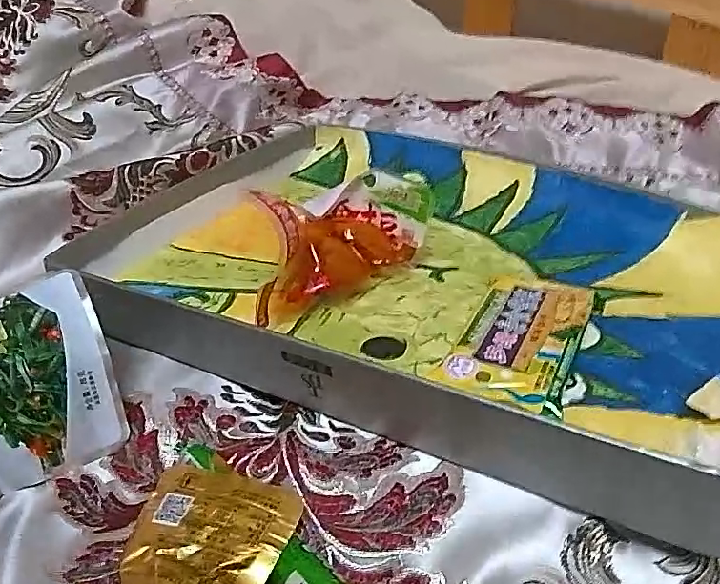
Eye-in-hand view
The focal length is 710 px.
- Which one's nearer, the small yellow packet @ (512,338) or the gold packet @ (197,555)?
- The gold packet is nearer.
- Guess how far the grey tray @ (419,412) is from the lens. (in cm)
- It's roughly 25.1 centimetres from the lens.
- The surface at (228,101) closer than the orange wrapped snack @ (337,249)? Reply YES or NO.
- NO
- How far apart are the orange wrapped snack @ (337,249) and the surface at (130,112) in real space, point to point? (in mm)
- Around 298 millimetres, point to point.
